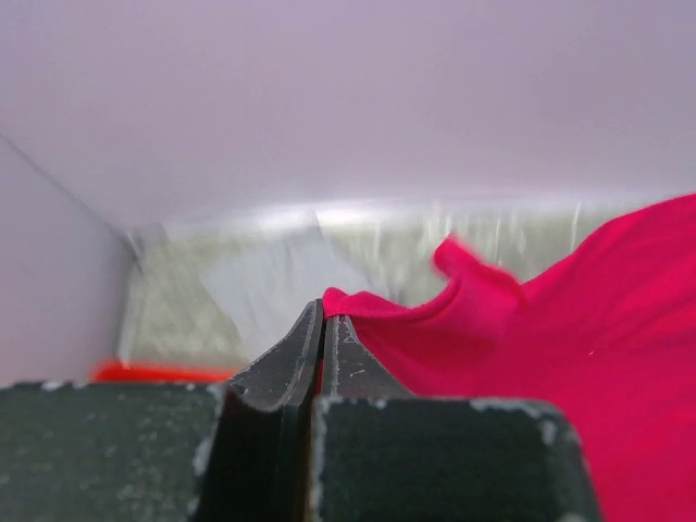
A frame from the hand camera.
1. How far back from the lens is the point at (498,30), in centimeters? Roughly is fine. Number only.
36
2. is the point at (644,248) more distant from the lens than the point at (550,243)
No
3. Out of the point at (286,114) and the point at (236,311), which one is the farther away?
point at (236,311)
4. Given the point at (644,236) and the point at (281,324), return the one farther from the camera.
point at (281,324)
5. What's the distance between the point at (550,243) and the point at (286,114), in centimeters? Roughly is fine. Number only.
39
6. How far is the point at (498,30) located from the point at (236,311), in centimeters? Roughly is fine. Number only.
43
